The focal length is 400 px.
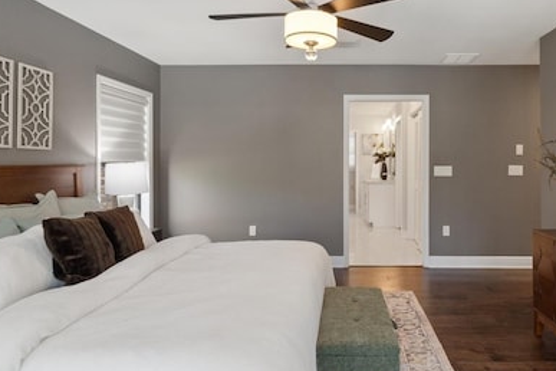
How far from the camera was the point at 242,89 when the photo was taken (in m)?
5.05

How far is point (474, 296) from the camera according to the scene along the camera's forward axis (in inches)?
145

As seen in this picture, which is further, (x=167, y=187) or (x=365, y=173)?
(x=365, y=173)

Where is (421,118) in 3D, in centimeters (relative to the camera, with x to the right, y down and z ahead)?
(184, -85, 478)

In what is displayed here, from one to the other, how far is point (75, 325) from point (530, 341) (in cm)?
288

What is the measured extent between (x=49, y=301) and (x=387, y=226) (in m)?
6.81

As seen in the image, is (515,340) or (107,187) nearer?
(515,340)

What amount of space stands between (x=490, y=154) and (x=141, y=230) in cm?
393

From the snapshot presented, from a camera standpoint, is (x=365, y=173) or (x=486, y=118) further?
(x=365, y=173)

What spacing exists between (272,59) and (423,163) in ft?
7.33

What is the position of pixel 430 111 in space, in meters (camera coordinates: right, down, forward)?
(1.90, -0.92, 4.65)

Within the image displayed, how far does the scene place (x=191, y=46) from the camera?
431 cm

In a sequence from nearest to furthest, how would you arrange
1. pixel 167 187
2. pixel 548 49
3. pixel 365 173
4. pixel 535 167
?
pixel 548 49 < pixel 535 167 < pixel 167 187 < pixel 365 173

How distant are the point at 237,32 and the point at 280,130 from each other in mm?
1521

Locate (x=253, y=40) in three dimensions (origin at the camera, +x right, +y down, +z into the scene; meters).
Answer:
(-0.22, -1.44, 3.97)

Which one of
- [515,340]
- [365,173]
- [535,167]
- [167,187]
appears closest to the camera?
[515,340]

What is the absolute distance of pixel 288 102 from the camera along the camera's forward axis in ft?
16.3

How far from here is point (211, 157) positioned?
5.19 metres

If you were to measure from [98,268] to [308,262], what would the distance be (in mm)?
1184

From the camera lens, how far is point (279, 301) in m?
1.90

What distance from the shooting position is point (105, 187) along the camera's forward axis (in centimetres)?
377

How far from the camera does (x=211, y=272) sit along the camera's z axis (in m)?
2.44

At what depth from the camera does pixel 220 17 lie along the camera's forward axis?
2539 millimetres
